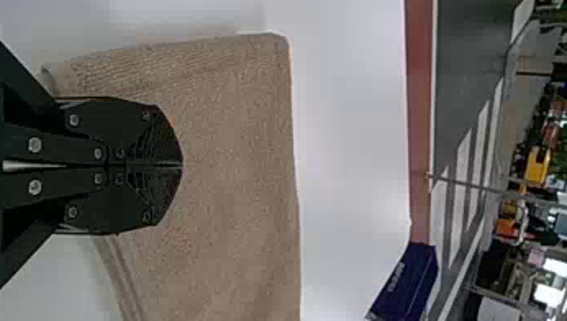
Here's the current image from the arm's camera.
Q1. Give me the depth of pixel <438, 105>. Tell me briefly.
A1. 345.7 cm from the camera.

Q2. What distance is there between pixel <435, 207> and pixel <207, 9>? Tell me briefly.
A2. roughly 430.4 cm

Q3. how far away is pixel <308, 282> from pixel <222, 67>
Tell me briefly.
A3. Estimated: 32.8 cm.

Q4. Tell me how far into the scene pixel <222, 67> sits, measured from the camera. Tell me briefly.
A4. About 26.9 cm from the camera.

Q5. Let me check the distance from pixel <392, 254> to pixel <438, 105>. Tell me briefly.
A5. Estimated: 314.5 cm.

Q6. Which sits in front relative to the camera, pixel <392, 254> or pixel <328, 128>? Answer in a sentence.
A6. The closer one is pixel <328, 128>.

